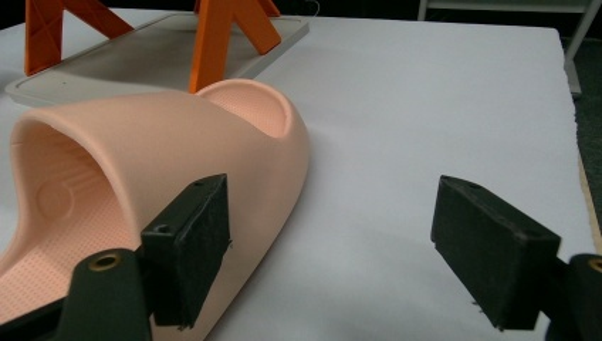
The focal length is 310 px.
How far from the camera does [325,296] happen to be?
13.8 centimetres

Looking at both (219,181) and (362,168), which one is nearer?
(219,181)

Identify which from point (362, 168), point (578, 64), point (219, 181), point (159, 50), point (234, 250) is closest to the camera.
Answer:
point (219, 181)

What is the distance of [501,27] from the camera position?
1.127 feet

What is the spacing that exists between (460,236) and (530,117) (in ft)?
0.617

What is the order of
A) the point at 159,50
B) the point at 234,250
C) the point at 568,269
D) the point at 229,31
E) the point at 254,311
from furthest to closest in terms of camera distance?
1. the point at 159,50
2. the point at 229,31
3. the point at 254,311
4. the point at 234,250
5. the point at 568,269

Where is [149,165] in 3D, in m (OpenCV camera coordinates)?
(-0.052, -0.002, 0.106)

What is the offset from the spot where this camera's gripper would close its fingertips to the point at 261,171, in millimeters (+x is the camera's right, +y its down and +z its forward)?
(-27, -6, 35)

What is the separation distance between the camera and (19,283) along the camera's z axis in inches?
4.91

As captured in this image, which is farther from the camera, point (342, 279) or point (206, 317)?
point (342, 279)

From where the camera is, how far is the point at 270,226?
0.148m

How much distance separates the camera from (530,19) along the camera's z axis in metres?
1.782

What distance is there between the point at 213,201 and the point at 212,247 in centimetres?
1.2

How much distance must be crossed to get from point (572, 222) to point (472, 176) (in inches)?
1.97

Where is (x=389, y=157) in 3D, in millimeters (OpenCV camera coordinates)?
(58, -9, 202)

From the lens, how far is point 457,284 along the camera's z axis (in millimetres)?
136

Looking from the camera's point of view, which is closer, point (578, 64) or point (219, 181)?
point (219, 181)

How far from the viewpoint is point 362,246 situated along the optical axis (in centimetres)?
15.5

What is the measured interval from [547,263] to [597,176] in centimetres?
137.9

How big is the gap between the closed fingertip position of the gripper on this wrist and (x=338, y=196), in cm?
7.0

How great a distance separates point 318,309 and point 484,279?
0.077 m

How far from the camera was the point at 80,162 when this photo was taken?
0.148 m

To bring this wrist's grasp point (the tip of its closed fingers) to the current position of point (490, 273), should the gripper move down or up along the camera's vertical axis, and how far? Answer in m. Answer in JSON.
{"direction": "down", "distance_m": 0.018}

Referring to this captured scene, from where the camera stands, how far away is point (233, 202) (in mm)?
113

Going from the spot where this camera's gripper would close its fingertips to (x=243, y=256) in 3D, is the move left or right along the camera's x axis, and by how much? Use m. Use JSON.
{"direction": "left", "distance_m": 0.031}

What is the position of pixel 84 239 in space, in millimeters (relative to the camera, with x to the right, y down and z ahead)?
(-102, 33, 145)

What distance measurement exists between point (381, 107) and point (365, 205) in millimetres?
104
